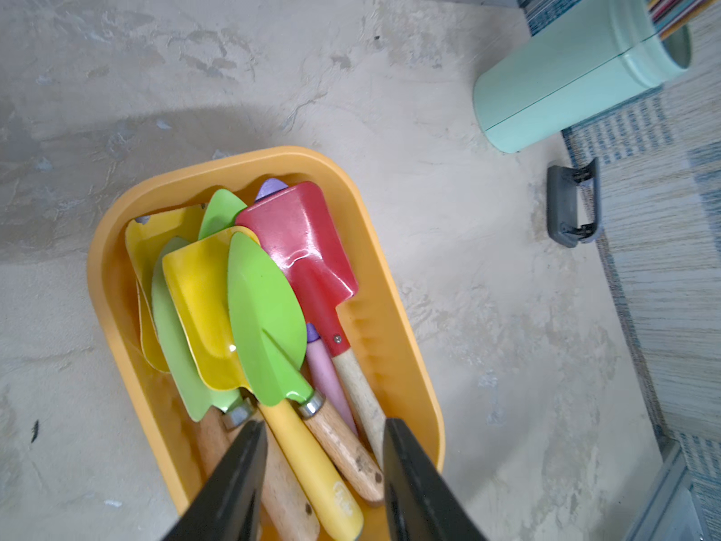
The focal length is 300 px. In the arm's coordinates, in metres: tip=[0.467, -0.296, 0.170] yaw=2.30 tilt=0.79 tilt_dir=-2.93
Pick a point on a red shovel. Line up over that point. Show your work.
Red shovel: pixel (288, 218)
Spot straight below the gripper: (258, 386)
Error right in the image ≈ 0.019 m
Error up in the image ≈ 0.100 m
Image right, in the arm's axes = (cos(yaw), sin(yaw)) = (cos(2.30), sin(2.30)) = (-0.666, 0.746)
Image up, in the arm's axes = (-sin(yaw), cos(yaw)) = (-0.746, -0.666)
Move = error right × image right + error up × image up = 0.019 × (-0.666, 0.746) + 0.100 × (-0.746, -0.666) = (-0.087, -0.052) m
Target = tip + move = (0.467, -0.296) + (-0.087, -0.052) = (0.380, -0.348) m
Length of the move = √((-0.087)² + (-0.052)²) = 0.101 m
Already lined up (within 0.02 m)? 0.101 ≥ 0.02, so no
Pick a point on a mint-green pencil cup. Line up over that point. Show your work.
Mint-green pencil cup: pixel (597, 57)
Spot straight below the gripper: (258, 386)
Error right in the image ≈ 0.284 m
Error up in the image ≈ 0.255 m
Image right, in the arm's axes = (cos(yaw), sin(yaw)) = (cos(2.30), sin(2.30)) = (-0.666, 0.746)
Image up, in the arm's axes = (-sin(yaw), cos(yaw)) = (-0.746, -0.666)
Move = error right × image right + error up × image up = 0.284 × (-0.666, 0.746) + 0.255 × (-0.746, -0.666) = (-0.379, 0.042) m
Target = tip + move = (0.467, -0.296) + (-0.379, 0.042) = (0.088, -0.254) m
Length of the move = √((-0.379)² + 0.042²) = 0.381 m
Already lined up (within 0.02 m)? 0.381 ≥ 0.02, so no
